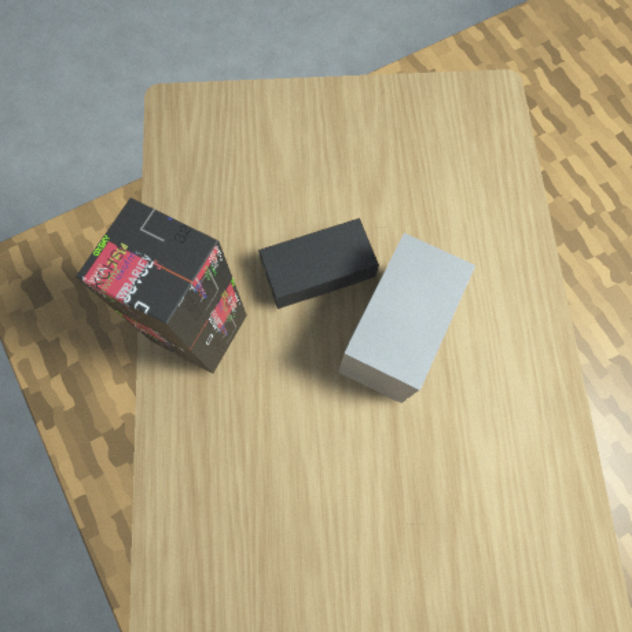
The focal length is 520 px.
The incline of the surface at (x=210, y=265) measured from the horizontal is 89 degrees.
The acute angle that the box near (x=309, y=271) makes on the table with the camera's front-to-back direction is 67 degrees.
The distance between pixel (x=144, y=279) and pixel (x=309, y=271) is 14.4 cm.
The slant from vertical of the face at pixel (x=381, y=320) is 90 degrees.
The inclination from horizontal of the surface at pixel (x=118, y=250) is 0 degrees.
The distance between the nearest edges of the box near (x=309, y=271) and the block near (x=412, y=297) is 0.7 cm.
